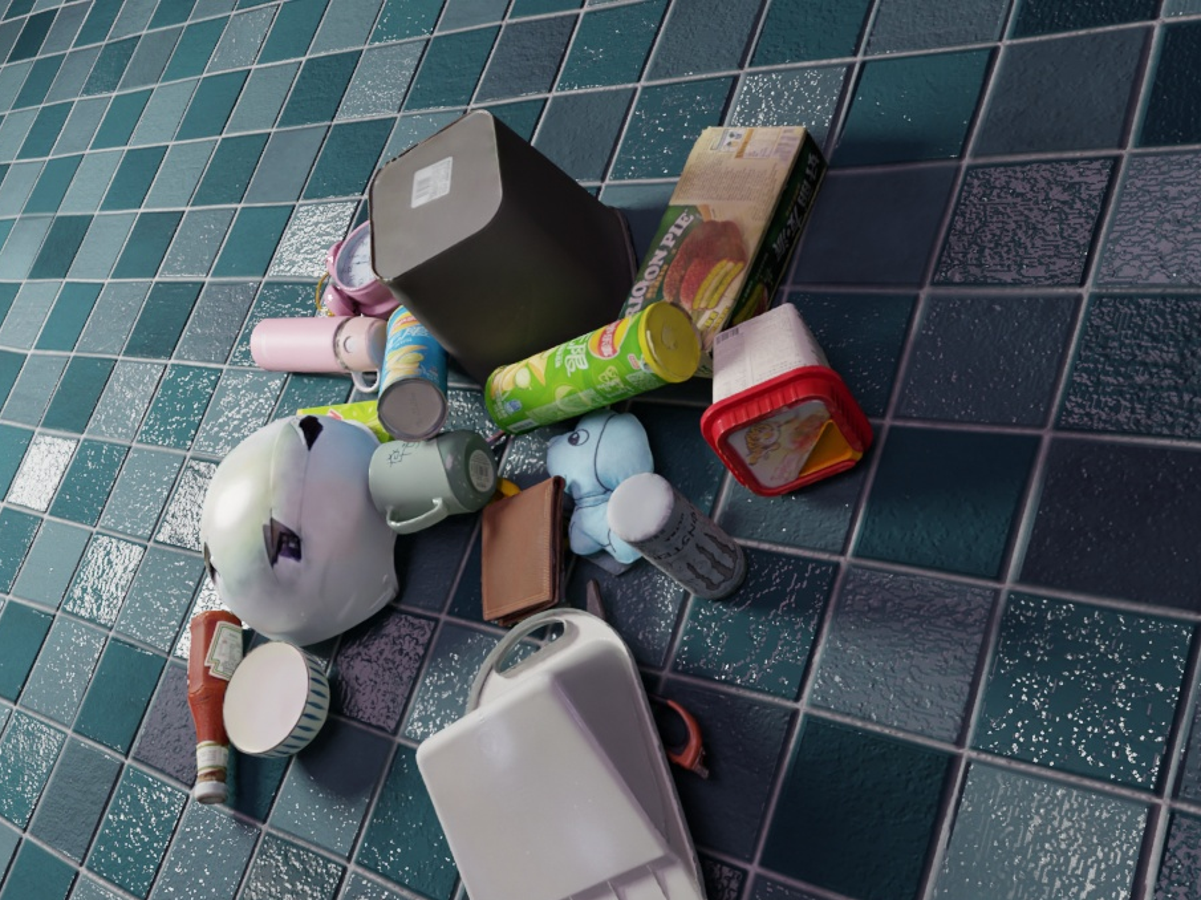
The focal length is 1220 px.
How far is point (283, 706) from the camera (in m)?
1.198
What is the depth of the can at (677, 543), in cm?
98.5
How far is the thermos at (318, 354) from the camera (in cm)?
143.1
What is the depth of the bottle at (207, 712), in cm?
130.0
